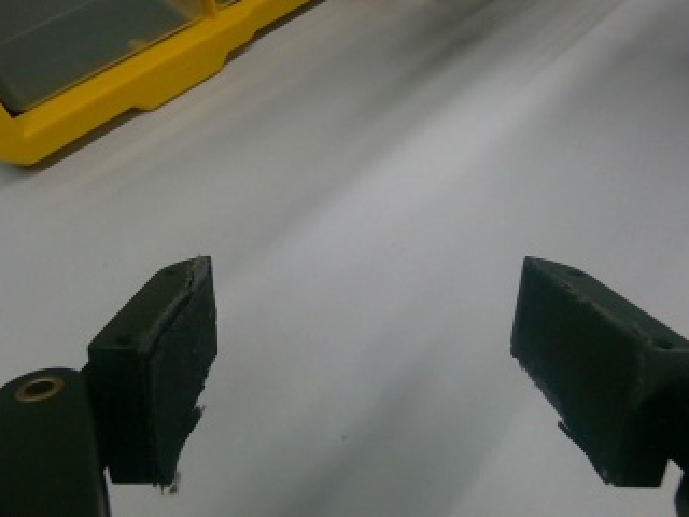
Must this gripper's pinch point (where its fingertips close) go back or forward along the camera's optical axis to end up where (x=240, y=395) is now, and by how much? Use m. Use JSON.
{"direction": "forward", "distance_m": 0.061}

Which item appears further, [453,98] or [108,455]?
[453,98]

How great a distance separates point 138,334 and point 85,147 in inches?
8.50

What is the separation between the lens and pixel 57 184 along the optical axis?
0.750 feet

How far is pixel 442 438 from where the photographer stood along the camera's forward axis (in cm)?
16.9

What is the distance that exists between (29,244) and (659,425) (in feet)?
0.786

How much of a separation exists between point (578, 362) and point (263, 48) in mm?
270

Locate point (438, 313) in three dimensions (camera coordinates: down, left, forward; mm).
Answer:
(23, -38, 195)

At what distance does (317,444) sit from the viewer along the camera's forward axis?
0.166 m

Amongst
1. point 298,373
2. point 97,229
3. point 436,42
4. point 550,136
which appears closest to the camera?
point 298,373

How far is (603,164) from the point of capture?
0.239 m

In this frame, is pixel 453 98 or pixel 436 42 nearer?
pixel 453 98

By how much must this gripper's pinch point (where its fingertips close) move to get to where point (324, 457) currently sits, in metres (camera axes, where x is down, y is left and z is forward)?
(0.063, 0.012, 0.050)

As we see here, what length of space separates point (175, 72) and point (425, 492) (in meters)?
0.237

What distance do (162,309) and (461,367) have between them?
134 millimetres

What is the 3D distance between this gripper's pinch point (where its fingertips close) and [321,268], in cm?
9.3

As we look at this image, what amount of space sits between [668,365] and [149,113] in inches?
10.34

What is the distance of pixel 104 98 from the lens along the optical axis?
0.755 ft

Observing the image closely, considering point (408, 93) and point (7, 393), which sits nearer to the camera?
point (7, 393)

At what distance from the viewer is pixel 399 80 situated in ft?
0.895

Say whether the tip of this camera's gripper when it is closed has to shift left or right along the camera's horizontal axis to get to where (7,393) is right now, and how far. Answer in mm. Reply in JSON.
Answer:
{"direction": "left", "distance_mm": 52}

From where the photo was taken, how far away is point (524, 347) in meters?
0.103

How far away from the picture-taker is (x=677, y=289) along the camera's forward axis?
0.662 feet

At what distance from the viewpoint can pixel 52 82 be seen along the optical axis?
22.0 cm

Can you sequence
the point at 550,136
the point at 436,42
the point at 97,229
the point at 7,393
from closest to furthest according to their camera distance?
the point at 7,393
the point at 97,229
the point at 550,136
the point at 436,42

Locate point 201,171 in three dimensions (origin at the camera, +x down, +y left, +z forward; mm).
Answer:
(-44, 73, 234)

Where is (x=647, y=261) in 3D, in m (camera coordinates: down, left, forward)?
(0.001, -0.133, 0.209)
